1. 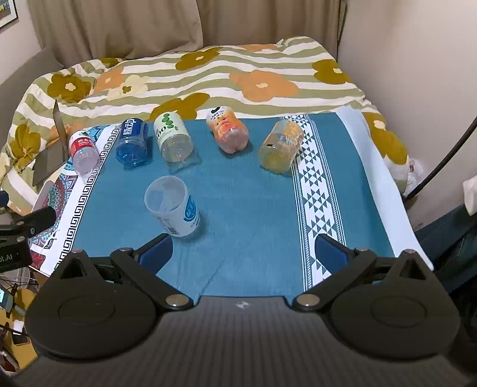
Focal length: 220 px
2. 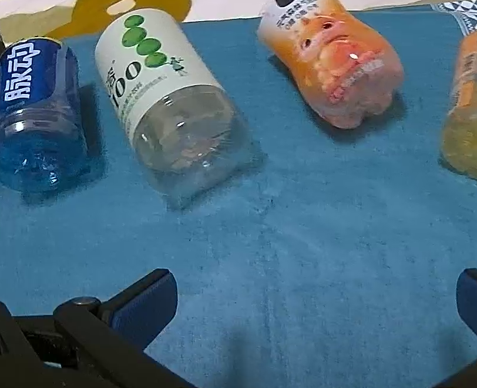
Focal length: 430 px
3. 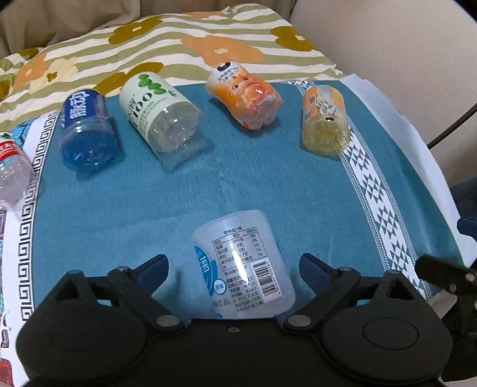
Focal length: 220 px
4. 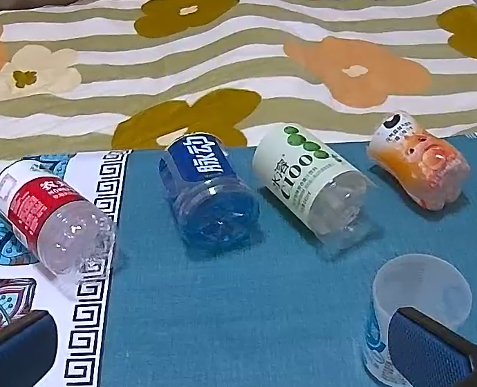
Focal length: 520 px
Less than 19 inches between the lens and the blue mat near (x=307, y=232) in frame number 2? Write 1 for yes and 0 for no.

1

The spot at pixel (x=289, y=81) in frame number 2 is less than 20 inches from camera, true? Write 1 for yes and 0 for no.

1

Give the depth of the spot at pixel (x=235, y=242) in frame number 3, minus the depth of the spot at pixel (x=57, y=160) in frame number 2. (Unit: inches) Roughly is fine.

-4 inches

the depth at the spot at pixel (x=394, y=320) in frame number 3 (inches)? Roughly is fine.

about 2 inches

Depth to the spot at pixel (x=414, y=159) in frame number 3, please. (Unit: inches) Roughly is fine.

about 10 inches

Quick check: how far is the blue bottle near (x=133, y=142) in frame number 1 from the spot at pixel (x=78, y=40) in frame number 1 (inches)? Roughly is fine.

about 60 inches

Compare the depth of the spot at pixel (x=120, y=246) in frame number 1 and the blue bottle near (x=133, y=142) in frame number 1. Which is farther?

the blue bottle near (x=133, y=142) in frame number 1

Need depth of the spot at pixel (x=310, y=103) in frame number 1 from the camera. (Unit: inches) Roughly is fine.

about 31 inches

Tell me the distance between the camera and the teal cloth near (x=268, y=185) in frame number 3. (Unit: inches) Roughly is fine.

about 9 inches

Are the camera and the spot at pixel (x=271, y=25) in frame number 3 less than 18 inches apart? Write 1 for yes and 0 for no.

0

